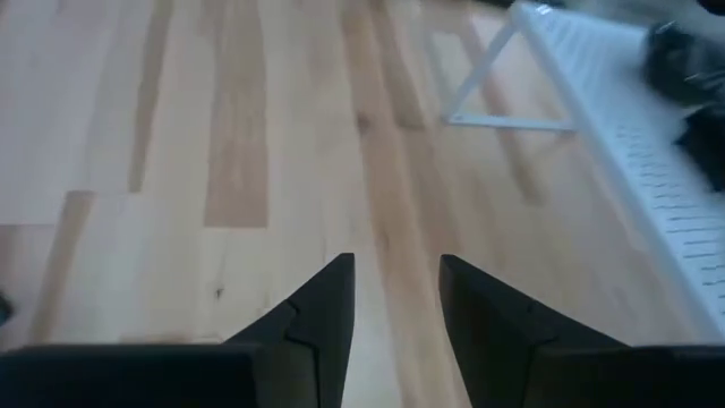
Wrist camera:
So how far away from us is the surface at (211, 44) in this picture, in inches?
14.2 inches.

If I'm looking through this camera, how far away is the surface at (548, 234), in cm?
37.9 centimeters.

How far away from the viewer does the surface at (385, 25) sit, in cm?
47.2 centimeters.

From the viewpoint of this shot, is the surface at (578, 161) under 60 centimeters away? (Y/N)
Y.

